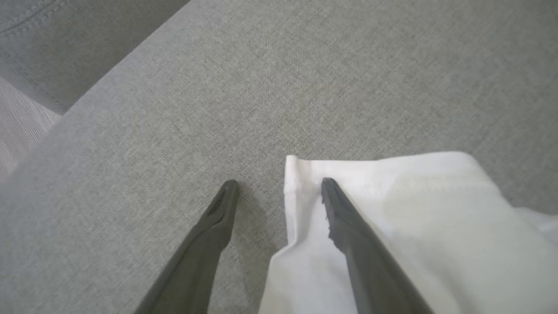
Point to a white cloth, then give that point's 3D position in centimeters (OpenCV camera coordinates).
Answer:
(414, 209), at (5.7, 2.5, 8.7)

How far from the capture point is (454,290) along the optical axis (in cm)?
7.8

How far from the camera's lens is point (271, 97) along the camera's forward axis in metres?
0.108

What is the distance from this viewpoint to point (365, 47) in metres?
0.108

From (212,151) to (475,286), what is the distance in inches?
4.86

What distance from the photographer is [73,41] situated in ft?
0.595

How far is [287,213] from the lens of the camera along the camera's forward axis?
0.092 m

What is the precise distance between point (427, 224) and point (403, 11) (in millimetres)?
107

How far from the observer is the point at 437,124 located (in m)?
0.094

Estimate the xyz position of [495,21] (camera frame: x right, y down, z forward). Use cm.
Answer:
(11.1, -6.6, 10.1)

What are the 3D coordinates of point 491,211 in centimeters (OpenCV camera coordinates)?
(8.8, 2.6, 8.4)

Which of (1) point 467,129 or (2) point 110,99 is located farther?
(2) point 110,99

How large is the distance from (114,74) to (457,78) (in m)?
0.186

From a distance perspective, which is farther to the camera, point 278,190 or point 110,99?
point 110,99

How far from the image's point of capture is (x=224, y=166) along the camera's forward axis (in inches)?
4.04

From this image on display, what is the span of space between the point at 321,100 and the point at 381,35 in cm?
4.8

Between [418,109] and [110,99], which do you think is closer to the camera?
[418,109]

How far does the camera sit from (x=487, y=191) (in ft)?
0.281
